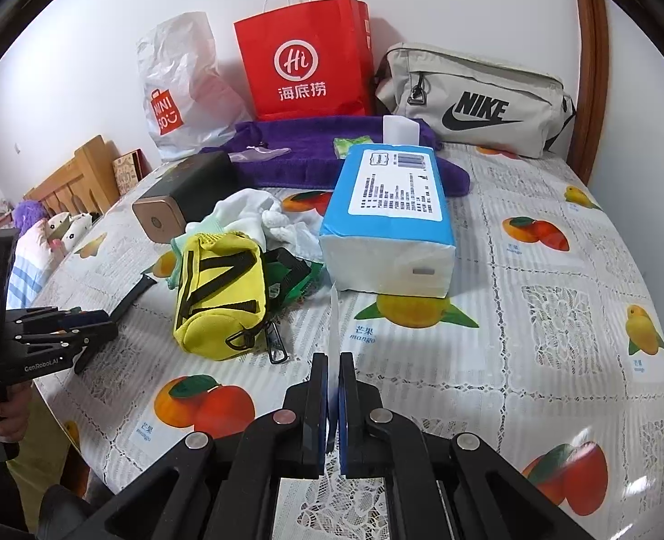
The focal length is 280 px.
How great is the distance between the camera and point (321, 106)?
1.498 ft

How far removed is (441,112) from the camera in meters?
0.39

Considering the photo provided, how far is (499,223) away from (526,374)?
0.17m

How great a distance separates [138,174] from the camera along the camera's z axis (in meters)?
0.77

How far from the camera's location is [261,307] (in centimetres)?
18.9

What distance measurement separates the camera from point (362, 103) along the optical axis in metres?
0.44

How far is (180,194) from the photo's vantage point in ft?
0.87

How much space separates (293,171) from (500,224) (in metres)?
0.24

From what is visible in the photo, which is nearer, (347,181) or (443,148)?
(347,181)

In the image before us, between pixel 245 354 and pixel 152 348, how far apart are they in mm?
91

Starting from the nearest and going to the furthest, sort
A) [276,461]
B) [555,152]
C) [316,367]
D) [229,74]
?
[276,461]
[316,367]
[555,152]
[229,74]

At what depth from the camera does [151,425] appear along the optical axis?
0.14 m

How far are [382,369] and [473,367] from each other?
5.9 centimetres

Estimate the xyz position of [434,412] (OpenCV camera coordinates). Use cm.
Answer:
(5.9, 8.0, 13.7)

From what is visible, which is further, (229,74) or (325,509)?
(229,74)

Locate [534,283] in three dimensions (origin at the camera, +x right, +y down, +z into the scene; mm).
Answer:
(171, 8, 192)

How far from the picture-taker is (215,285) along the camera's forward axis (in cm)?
20.2

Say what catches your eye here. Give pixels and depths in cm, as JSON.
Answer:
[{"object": "strap", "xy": [133, 293], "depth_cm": 23.8}, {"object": "red paper bag", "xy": [308, 61], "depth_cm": 39.7}, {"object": "purple towel", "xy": [304, 161], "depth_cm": 31.5}, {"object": "blue tissue pack", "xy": [390, 216], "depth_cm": 17.9}, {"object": "grey Nike bag", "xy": [477, 102], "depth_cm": 35.4}]
